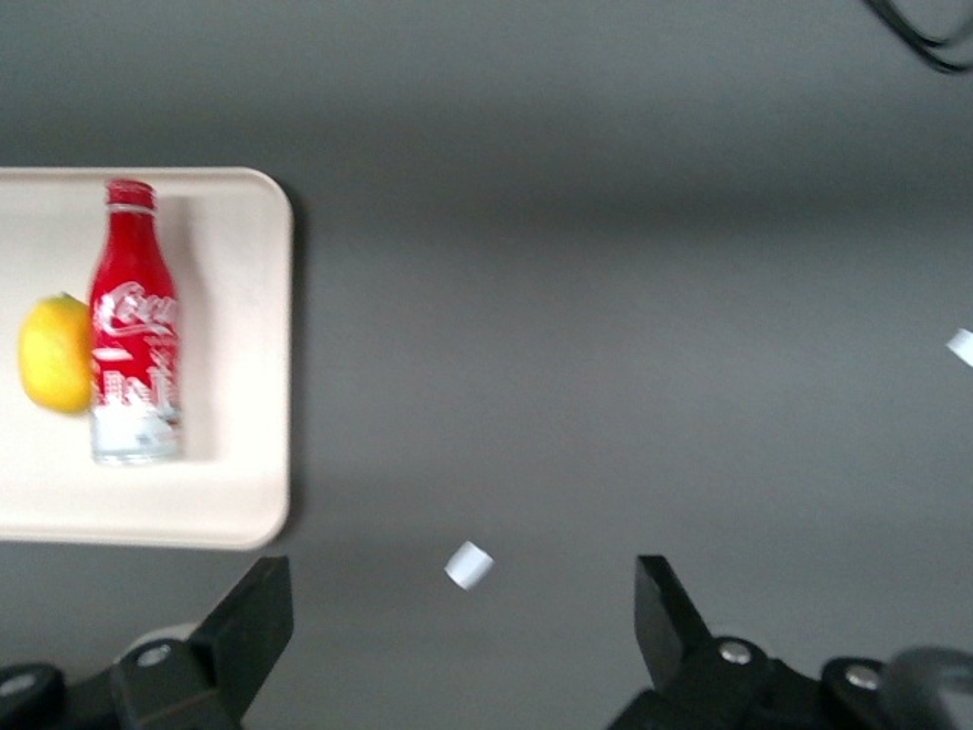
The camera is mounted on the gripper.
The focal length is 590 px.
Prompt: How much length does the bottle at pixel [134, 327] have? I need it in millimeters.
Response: around 184 mm

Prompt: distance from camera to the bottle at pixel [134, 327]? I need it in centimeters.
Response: 37.0 cm from the camera.

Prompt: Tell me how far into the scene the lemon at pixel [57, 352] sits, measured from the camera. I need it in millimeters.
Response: It's 372 mm away.

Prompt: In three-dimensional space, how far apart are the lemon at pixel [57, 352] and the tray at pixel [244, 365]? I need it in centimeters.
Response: approx 11.2 cm

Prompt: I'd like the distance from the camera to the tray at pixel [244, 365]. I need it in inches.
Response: 16.3 in from the camera.

